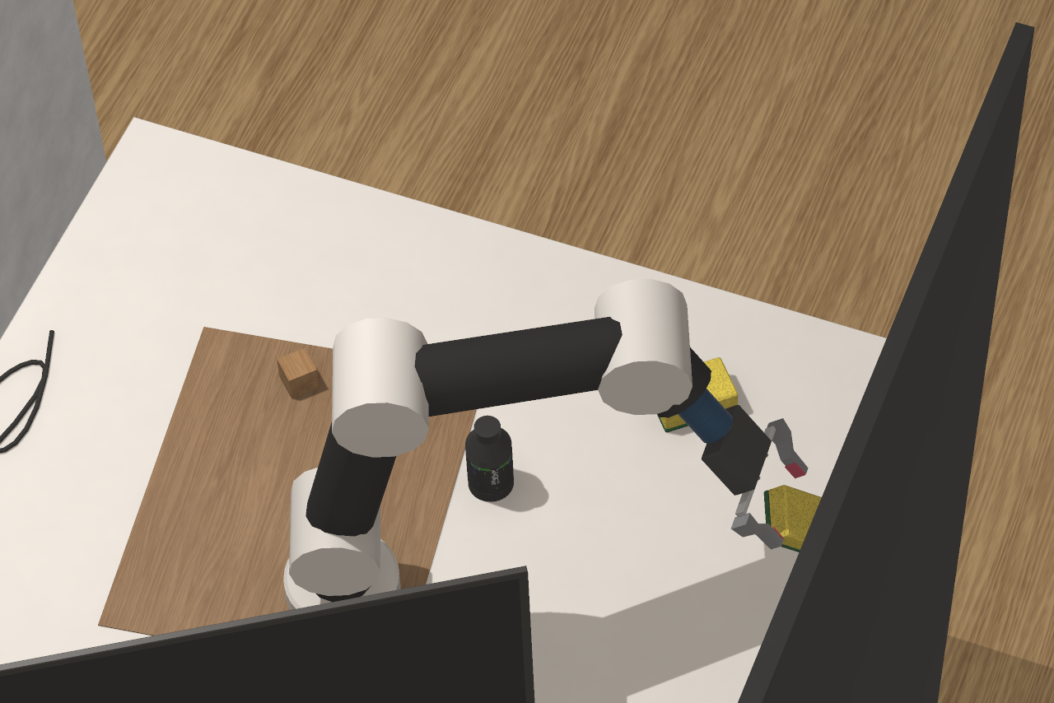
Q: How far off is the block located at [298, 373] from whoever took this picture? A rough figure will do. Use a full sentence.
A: The block located at [298, 373] lies at roughly 13 feet from the camera.
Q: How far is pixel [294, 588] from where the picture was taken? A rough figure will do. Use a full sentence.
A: As far as I can tell, pixel [294, 588] is 12 feet from the camera.
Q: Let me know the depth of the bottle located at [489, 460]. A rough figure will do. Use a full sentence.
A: The bottle located at [489, 460] is at a depth of 12 feet.
